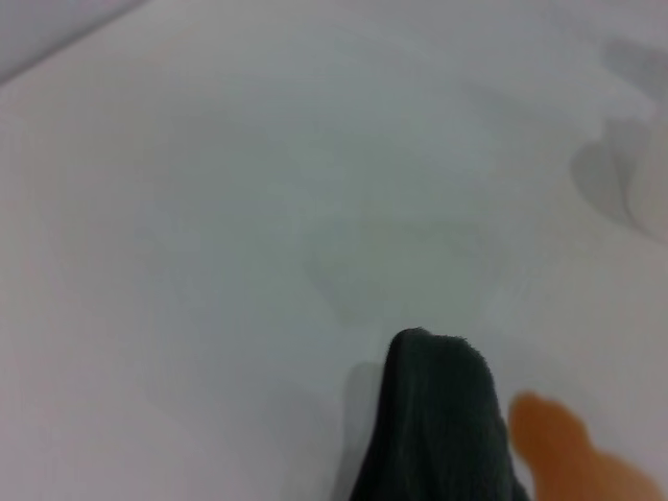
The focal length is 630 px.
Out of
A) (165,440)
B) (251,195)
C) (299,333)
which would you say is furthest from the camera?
(251,195)

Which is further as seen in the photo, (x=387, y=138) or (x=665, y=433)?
(x=387, y=138)

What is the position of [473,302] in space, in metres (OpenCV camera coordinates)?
(0.072, 0.024, 0.313)

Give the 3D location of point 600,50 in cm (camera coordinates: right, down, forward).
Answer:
(19.6, -14.5, 46.0)

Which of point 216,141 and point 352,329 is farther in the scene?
point 216,141

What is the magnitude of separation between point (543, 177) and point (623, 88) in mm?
120

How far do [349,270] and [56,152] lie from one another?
167 mm

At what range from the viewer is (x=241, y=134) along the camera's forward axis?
36.5 cm

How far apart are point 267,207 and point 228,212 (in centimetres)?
2.1

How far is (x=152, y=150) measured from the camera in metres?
0.35

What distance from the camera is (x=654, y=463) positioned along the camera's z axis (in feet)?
0.89

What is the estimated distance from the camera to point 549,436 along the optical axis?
27.4 cm

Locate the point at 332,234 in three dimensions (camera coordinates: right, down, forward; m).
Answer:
(0.003, -0.010, 0.328)

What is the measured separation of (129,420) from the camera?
0.26 meters

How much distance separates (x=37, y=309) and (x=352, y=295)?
14.2 centimetres

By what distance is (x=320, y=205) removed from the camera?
1.114 feet

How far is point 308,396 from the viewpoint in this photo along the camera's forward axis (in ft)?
0.89

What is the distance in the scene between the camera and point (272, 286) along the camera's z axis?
30.4 cm

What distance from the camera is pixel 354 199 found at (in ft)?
1.13

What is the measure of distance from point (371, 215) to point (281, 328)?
8.5 cm

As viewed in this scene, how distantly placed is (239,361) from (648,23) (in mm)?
419

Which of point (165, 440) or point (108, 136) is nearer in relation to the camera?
point (165, 440)

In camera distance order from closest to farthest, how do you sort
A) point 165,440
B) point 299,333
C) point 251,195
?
1. point 165,440
2. point 299,333
3. point 251,195
